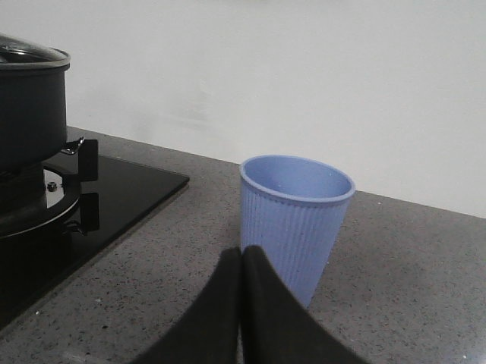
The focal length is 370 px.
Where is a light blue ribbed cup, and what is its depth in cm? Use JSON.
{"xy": [296, 197], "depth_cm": 22.7}
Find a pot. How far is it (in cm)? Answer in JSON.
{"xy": [33, 89], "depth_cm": 31.0}
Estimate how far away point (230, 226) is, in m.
0.401
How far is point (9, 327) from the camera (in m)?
0.242
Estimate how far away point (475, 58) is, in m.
0.452
